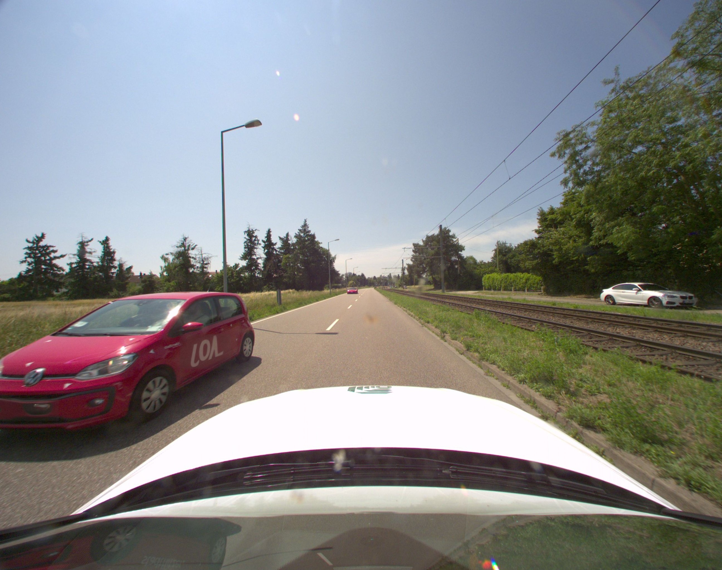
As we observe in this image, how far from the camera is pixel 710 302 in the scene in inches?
586

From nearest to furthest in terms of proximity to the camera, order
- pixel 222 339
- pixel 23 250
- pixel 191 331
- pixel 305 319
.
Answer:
pixel 191 331, pixel 222 339, pixel 305 319, pixel 23 250

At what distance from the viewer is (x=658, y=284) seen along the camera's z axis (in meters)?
15.8

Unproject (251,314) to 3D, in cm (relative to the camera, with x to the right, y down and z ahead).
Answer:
(-250, 68, 589)

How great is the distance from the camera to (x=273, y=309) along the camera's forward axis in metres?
16.6

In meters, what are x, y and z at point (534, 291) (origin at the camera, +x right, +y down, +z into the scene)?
(20.18, 0.93, 32.34)

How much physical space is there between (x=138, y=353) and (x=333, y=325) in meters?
7.32

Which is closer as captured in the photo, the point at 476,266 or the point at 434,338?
the point at 434,338

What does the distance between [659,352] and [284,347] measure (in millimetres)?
8308

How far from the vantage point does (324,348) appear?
684 cm

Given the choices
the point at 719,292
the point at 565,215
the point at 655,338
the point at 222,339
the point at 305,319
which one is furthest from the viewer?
the point at 565,215

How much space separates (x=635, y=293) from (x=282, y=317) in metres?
20.1

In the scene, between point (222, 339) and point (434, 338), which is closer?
point (222, 339)

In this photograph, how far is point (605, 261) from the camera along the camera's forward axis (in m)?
21.5

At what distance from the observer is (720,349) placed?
219 inches

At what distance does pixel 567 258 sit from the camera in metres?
23.4

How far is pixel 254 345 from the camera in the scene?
5913mm

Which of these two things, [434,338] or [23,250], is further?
[23,250]

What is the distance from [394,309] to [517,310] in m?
6.99

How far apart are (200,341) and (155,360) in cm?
61

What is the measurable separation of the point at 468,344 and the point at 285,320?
8.81 m

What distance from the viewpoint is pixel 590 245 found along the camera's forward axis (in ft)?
68.8

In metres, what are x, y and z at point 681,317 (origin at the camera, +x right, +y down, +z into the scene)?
(10.95, 1.17, 9.38)
